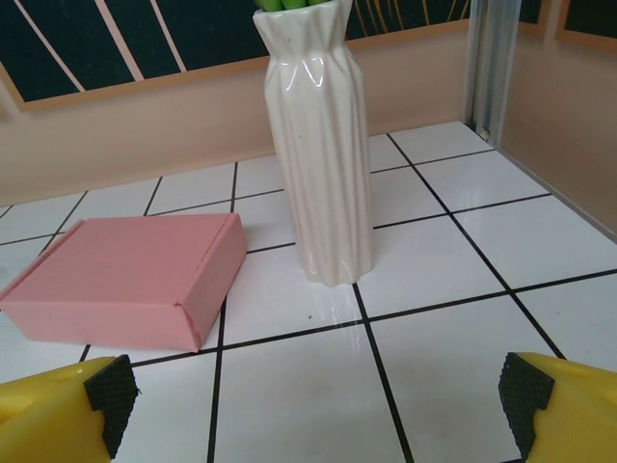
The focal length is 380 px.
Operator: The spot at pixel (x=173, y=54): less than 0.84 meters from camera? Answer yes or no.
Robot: yes
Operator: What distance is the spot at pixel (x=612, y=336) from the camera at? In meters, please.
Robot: approximately 0.219 meters
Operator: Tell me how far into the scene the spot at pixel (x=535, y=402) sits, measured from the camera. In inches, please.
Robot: approximately 3.1 inches
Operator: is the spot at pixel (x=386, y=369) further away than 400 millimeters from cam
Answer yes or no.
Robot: no
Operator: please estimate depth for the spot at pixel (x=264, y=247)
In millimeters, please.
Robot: approximately 339 millimeters
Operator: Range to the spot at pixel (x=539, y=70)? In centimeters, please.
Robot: approximately 41.2 centimeters
